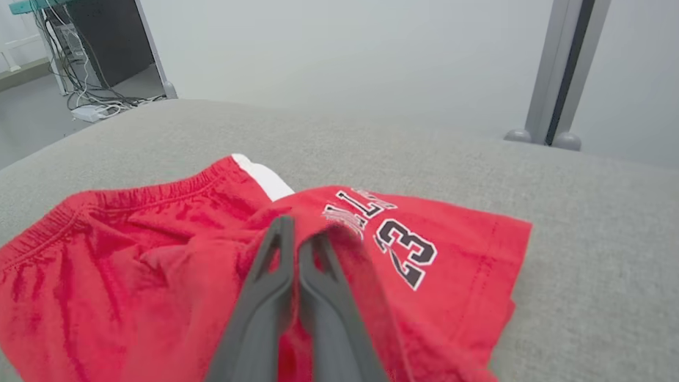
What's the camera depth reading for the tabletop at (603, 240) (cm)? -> 24.1 centimetres
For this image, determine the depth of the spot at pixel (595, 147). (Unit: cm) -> 61.2 centimetres
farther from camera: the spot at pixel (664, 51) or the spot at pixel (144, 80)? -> the spot at pixel (144, 80)
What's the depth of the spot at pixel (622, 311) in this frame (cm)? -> 19.6 centimetres
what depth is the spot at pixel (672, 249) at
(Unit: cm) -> 23.2 centimetres
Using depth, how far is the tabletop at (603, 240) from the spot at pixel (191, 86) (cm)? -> 107.1 centimetres
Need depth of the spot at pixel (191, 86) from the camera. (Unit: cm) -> 105.1 centimetres
